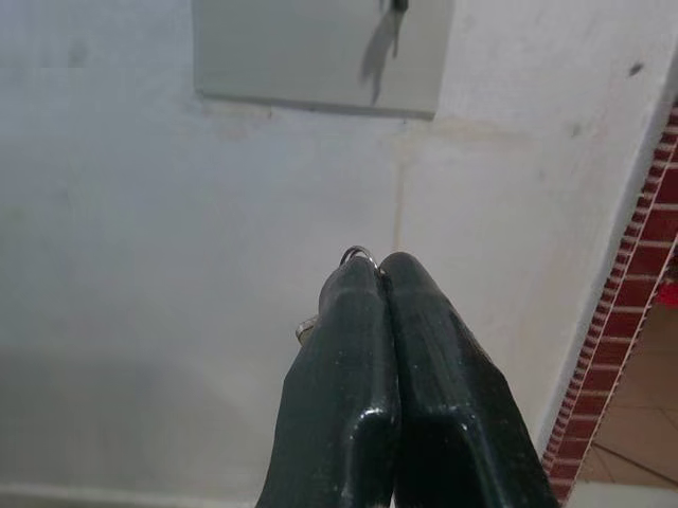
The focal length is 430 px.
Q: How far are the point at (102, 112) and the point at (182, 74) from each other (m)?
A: roughly 0.115 metres
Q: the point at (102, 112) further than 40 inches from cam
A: no
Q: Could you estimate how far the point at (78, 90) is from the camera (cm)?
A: roughly 51.6 centimetres
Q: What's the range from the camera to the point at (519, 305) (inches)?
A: roughly 24.2 inches
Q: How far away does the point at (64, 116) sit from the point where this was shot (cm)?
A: roughly 52.8 centimetres
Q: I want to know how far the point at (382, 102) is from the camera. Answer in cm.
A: roughly 50.6 centimetres
